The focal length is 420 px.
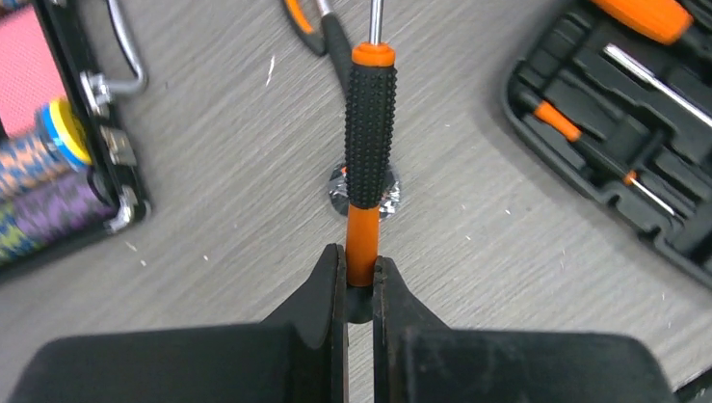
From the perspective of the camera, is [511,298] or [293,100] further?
[293,100]

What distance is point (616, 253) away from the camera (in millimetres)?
292

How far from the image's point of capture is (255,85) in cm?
34.0

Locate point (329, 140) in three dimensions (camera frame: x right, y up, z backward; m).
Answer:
(-0.021, 0.048, -0.329)

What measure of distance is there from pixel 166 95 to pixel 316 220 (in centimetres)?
16.4

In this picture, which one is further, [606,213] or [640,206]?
[606,213]

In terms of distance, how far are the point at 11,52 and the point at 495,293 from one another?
425mm

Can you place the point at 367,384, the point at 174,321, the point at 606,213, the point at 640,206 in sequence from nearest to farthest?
the point at 640,206 → the point at 606,213 → the point at 367,384 → the point at 174,321

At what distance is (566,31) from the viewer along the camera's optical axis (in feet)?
0.958

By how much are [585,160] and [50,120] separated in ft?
1.208

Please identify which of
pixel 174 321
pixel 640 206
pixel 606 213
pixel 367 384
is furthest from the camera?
pixel 174 321

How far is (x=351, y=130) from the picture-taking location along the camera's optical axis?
113mm

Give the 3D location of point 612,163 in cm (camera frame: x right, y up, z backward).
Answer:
(17.1, 2.5, -26.9)

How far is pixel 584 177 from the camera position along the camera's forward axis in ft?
0.891

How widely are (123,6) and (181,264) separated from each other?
8.79 inches

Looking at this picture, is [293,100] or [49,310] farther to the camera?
[49,310]

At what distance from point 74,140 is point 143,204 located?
0.064 m

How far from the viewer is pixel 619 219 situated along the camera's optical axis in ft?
0.960

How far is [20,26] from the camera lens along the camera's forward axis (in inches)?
13.38

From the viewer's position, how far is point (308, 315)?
8.6 centimetres

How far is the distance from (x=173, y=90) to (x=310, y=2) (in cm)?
13.3

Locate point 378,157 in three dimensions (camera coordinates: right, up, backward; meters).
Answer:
(0.006, 0.012, -0.116)

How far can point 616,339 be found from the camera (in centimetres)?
3.3
